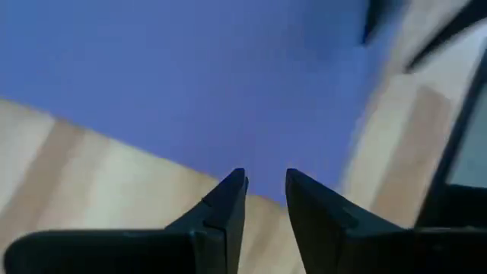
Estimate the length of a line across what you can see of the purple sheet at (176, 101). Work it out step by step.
Real span ≈ 27.6 cm
Endpoints: (20, 101), (366, 101)
Span in pixels = 366 - 20 = 346 px
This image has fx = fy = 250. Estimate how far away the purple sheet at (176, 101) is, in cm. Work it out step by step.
Depth = focal length * real span / span in pixels = 250 * 27.6 / 346 = 19.9 cm
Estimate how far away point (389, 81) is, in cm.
22.9
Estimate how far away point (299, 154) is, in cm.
21.3
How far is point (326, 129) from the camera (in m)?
0.22
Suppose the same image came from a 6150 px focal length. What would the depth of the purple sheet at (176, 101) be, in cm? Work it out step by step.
Depth = focal length * real span / span in pixels = 6150 * 27.6 / 346 = 490.6 cm
